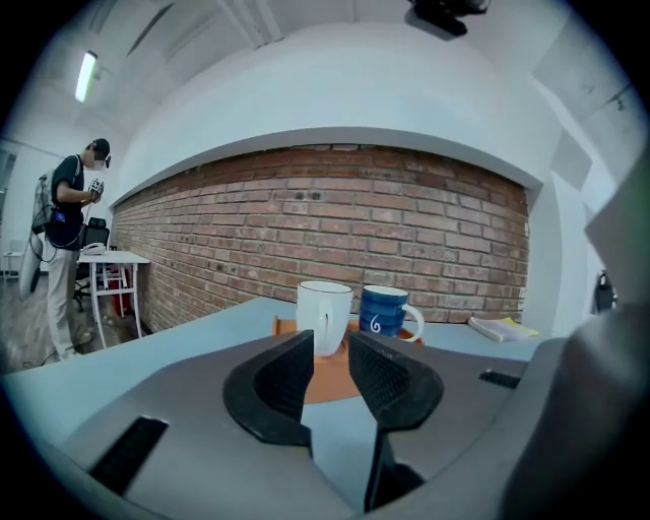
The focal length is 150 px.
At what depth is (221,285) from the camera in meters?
0.661

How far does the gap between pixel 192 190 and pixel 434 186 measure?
1.294 meters

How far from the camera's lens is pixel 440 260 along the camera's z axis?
0.494 m

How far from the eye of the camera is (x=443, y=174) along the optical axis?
49.1cm

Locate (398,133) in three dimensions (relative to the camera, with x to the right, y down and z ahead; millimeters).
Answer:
(249, -439, 414)

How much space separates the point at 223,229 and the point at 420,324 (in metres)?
0.834

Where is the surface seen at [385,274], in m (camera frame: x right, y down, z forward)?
(0.211, 0.054, 0.531)

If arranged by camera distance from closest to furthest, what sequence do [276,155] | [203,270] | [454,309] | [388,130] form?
[388,130] → [454,309] → [276,155] → [203,270]

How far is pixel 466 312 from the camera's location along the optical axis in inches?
18.29

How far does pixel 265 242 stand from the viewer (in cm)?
62.0

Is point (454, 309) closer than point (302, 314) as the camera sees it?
No

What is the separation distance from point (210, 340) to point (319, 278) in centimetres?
39.8

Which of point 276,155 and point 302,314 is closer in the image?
point 302,314

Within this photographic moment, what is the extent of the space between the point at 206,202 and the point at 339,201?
73.7 centimetres

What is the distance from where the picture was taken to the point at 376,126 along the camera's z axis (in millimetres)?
410

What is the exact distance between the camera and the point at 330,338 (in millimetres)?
168

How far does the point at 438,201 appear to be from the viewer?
49.8 cm

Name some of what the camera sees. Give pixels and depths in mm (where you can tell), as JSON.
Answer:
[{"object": "ceiling tube light", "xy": [86, 76]}, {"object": "long brick wall", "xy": [335, 218], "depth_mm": 570}]
